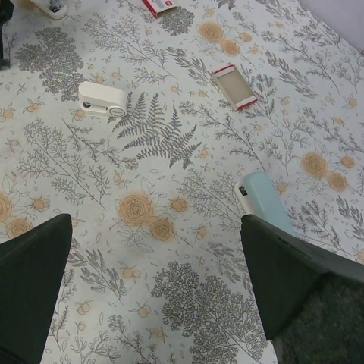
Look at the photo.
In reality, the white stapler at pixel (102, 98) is 4.1 centimeters wide.
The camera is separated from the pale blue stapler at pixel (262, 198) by 35.2 centimeters.
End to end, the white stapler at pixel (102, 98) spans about 6.0 centimeters.
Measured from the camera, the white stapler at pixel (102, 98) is 37.7 centimeters away.
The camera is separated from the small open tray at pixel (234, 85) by 44.7 centimeters.
